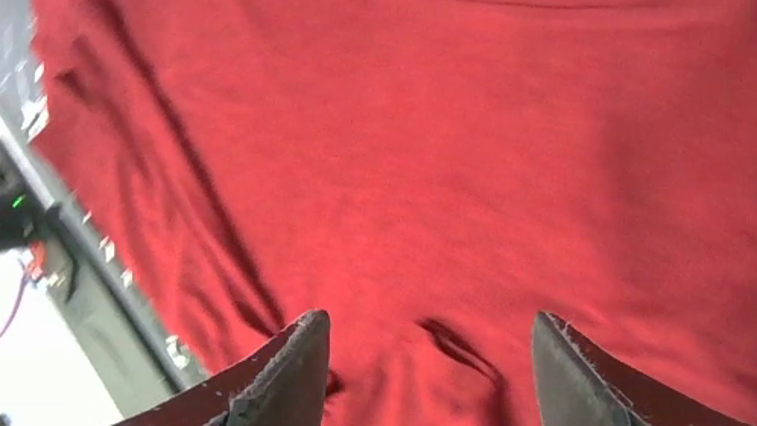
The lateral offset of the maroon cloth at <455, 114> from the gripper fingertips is 1.1 cm to the right.
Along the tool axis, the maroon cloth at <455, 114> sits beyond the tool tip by 14.2 cm.
